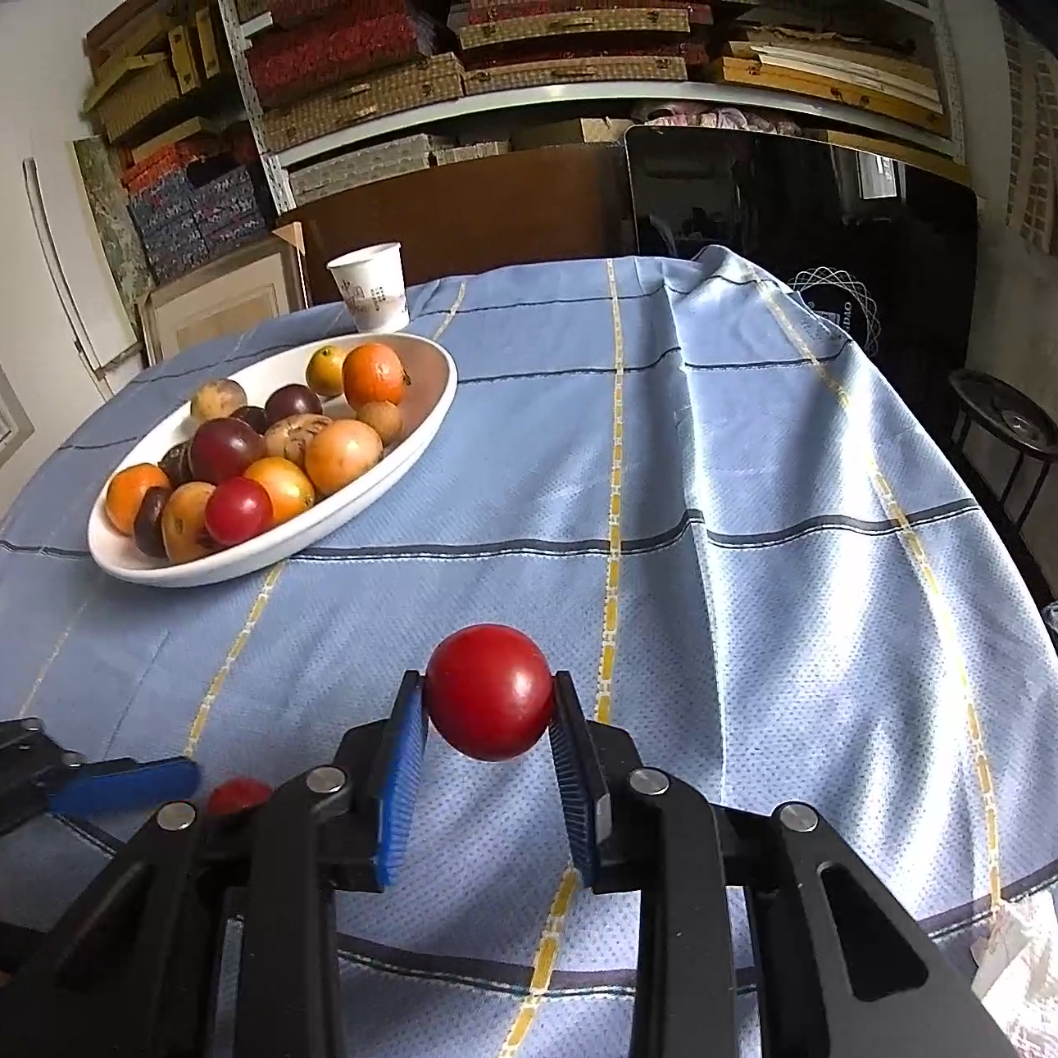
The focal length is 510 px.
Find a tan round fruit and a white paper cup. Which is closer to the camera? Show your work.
Tan round fruit: at (342, 452), depth ≈ 22.6 cm
White paper cup: at (370, 275), depth ≈ 40.7 cm
Comparison: 22.6 < 40.7
Closer to the camera: tan round fruit
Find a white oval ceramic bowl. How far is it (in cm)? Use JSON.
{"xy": [283, 368], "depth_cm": 36.8}
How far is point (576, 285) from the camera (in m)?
0.452
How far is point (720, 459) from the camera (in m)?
0.232
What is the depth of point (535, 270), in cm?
48.6
